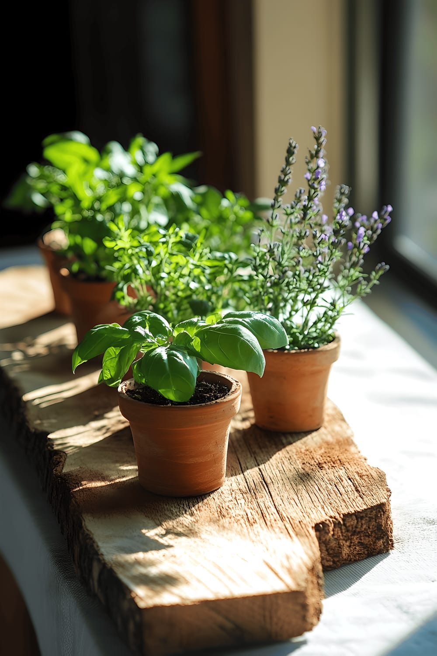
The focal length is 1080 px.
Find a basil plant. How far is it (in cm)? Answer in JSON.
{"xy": [180, 347], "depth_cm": 80.9}
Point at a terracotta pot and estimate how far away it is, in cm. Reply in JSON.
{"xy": [182, 439], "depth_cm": 82.0}
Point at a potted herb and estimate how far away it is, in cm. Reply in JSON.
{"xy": [307, 288], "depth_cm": 91.9}
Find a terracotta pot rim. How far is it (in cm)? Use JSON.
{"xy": [187, 409], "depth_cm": 80.4}
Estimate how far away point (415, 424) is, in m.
1.037
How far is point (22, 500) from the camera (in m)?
0.967
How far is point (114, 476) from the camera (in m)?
0.879
